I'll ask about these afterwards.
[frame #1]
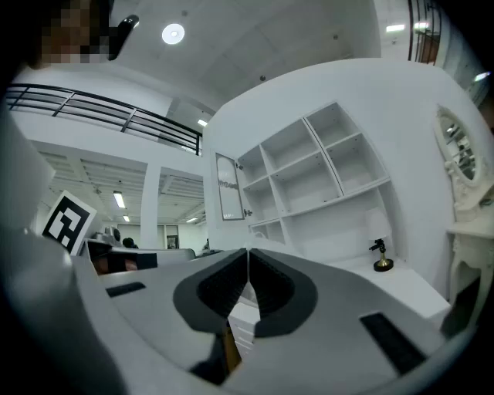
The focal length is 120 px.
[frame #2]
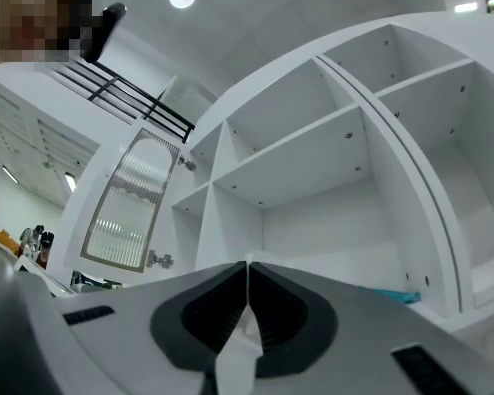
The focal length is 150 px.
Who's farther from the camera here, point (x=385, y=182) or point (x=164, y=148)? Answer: Point (x=164, y=148)
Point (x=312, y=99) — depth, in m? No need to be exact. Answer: 0.5 m
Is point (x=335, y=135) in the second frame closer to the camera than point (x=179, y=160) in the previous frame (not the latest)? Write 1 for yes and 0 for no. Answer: 1
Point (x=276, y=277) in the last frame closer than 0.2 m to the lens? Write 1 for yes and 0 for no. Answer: 1
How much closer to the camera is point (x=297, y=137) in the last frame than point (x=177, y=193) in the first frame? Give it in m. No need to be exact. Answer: 2.7 m
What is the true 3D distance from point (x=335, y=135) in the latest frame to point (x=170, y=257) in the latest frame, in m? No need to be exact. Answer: 0.6 m
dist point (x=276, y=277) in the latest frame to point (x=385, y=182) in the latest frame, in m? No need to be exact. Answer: 0.3 m
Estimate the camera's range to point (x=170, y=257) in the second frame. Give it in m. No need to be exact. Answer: 0.5 m
